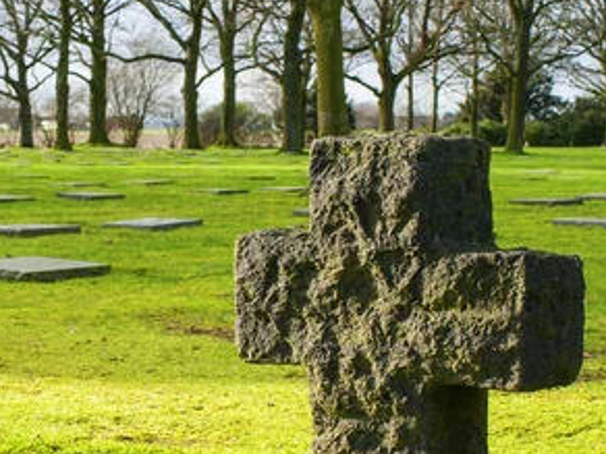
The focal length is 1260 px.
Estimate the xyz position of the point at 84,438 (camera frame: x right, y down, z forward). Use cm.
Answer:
(-85, 83, 485)

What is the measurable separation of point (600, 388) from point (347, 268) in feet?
9.89

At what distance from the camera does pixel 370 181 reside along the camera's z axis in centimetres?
332

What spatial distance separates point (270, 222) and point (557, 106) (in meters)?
56.9

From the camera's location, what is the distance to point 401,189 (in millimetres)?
3262

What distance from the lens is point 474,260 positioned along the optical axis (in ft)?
10.3

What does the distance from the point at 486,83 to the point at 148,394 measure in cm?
5519

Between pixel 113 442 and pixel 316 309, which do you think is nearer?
pixel 316 309

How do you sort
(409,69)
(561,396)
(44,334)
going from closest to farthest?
(561,396) < (44,334) < (409,69)

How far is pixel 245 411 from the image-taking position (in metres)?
5.43

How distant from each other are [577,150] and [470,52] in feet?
40.6

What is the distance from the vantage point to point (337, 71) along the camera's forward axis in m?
17.1

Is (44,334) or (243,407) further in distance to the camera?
(44,334)

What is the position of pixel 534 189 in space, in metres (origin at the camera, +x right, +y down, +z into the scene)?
(3.73, -0.60, 20.87)

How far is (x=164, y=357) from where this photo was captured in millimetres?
6765

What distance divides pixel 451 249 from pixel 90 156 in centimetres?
3439

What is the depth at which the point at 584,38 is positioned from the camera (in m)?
52.0

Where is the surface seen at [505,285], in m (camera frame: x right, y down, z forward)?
(0.49, 0.14, 3.10)

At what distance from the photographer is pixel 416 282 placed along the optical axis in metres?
3.27

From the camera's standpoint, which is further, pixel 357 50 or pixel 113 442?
pixel 357 50

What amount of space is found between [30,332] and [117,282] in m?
2.13

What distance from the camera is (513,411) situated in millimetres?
5442

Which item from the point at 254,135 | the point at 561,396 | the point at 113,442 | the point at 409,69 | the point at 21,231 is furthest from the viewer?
the point at 254,135
